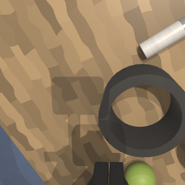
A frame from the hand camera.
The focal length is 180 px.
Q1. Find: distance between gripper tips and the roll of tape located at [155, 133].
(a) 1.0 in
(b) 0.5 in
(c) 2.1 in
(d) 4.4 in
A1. d

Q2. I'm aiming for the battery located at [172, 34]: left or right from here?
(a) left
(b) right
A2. b

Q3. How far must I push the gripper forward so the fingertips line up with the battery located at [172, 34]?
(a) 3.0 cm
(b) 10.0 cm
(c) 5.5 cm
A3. b

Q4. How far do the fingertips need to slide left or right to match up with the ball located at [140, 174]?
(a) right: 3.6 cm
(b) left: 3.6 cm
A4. a

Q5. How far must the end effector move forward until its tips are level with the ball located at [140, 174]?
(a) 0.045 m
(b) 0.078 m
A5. b

